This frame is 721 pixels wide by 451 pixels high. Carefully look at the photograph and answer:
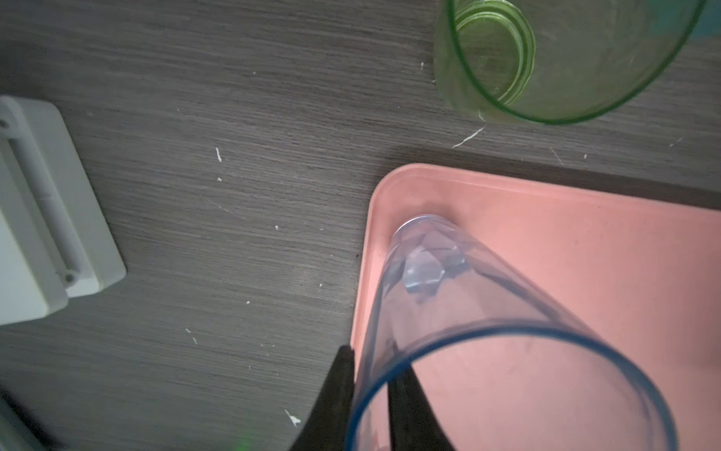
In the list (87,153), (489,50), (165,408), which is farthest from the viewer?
(165,408)

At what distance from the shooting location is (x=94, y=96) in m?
0.20

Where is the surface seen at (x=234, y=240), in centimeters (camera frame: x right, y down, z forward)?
(-10.5, 1.1, 21.8)

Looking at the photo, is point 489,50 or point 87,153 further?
point 87,153

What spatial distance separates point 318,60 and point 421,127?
0.275ft

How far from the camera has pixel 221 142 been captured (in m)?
0.20

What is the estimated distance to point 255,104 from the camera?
186mm

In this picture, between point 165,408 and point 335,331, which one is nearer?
point 335,331

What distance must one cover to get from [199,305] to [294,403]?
12.8 cm

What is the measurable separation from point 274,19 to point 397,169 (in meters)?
0.12

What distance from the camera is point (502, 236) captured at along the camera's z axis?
0.638 feet

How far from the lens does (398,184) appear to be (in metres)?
0.18

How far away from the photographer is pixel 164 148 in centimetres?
20.1

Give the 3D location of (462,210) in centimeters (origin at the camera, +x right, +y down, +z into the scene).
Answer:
(7.6, -1.1, 18.4)

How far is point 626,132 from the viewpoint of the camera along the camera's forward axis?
0.551 feet

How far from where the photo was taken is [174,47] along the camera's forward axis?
0.591 ft

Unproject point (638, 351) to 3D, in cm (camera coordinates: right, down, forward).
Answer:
(23.5, 9.9, 21.0)

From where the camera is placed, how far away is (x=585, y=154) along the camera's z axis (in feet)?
0.57

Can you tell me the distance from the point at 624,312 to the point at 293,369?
0.29 metres

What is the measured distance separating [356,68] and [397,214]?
0.10 m

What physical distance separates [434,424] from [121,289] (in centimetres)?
29.7

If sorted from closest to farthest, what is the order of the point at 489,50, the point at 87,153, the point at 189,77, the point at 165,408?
the point at 489,50
the point at 189,77
the point at 87,153
the point at 165,408

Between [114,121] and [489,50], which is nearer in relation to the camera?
[489,50]
